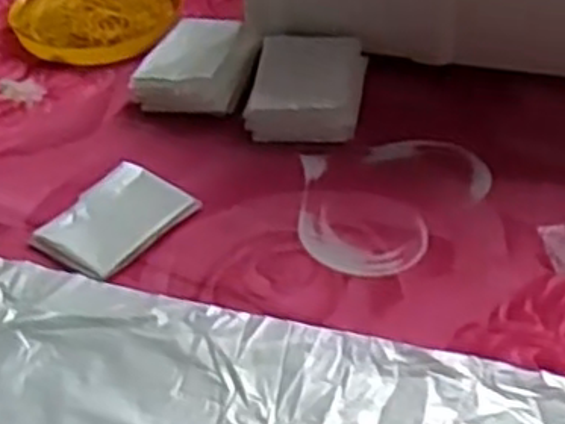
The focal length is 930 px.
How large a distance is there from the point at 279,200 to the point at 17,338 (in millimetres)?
174

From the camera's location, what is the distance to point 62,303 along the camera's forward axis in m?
0.514

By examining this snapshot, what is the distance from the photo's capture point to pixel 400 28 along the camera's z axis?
639 mm

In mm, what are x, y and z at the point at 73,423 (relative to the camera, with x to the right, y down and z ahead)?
(-104, 105, 456)

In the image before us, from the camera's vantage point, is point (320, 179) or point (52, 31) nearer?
point (320, 179)

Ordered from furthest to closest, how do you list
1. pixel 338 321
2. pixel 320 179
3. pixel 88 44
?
pixel 88 44, pixel 320 179, pixel 338 321

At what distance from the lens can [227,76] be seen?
625mm

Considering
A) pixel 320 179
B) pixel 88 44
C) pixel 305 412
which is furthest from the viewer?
pixel 88 44

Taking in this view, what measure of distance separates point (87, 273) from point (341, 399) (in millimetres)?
168

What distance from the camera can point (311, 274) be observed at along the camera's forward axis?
0.522 m

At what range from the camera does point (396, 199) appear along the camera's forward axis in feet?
1.842

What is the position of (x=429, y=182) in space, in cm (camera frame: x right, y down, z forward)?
(8.9, -1.8, 57.1)

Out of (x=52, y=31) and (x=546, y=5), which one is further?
(x=52, y=31)

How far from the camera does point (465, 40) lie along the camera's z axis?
63.0cm

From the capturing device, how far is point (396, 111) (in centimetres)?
62.4

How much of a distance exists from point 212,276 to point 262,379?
0.079m

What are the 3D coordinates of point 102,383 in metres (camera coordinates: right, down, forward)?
(-0.093, 0.088, 0.473)

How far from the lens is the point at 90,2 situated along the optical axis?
73.0cm

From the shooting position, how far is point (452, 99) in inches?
24.78

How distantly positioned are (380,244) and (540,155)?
121 millimetres

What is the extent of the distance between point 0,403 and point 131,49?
0.319 m

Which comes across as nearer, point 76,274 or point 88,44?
point 76,274

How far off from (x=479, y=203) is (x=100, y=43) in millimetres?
318
